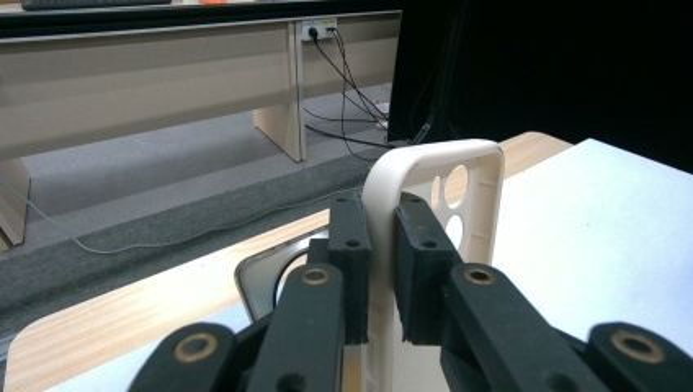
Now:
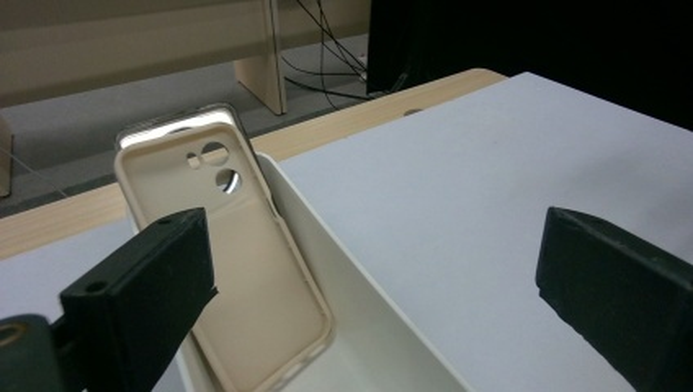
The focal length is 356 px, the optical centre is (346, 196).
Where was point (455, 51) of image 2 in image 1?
[481, 104]
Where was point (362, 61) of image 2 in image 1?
[380, 109]
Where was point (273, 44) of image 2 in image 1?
[296, 94]
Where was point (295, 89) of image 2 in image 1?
[312, 135]
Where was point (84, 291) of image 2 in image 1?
on the gripper
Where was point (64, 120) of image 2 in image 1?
[82, 163]
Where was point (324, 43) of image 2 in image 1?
[344, 92]
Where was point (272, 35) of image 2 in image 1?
[295, 85]
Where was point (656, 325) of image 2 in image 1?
on the gripper
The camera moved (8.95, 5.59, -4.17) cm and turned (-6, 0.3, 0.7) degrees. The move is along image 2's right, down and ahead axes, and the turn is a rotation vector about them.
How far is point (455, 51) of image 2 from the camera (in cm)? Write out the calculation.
Same point in image 1: (481, 104)
Lens distortion: small
Corrected for the turn = (481, 104) rotated by (6, -0.3, -0.7) degrees = (482, 61)
Disparity in x = 482 - 455 = 27 px
Pixels from centre = 482 - 346 = 136 px
Depth = (focal length · move right - pixels from centre · move ahead) / disparity = (356 · 8.95 - 136 · (-4.17)) / 27 = (3186.2 - (-567.12)) / 27 = 3753.32 / 27 = 139.0 cm
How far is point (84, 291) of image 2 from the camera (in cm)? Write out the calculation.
Same point in image 1: it moves with the camera, so can't triangulate
Depth ≈ 5.7 cm
